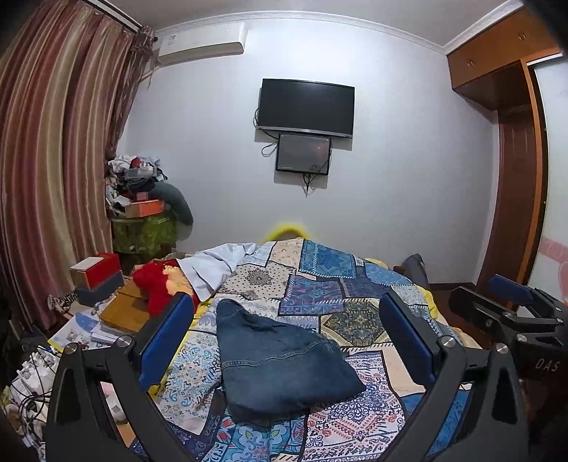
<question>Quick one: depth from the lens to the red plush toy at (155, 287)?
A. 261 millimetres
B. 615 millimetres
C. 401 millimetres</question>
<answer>B</answer>
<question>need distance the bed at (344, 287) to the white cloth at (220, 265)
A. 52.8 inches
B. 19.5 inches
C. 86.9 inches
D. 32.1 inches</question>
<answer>B</answer>
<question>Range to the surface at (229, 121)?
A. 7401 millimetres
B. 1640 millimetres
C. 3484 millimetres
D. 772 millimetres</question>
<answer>B</answer>
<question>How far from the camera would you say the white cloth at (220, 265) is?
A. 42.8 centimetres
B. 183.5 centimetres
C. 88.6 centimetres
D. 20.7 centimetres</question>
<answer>C</answer>
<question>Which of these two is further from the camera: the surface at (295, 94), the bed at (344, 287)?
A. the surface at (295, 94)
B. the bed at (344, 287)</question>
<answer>A</answer>
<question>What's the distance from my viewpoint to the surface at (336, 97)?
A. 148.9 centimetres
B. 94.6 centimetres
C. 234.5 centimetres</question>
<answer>A</answer>
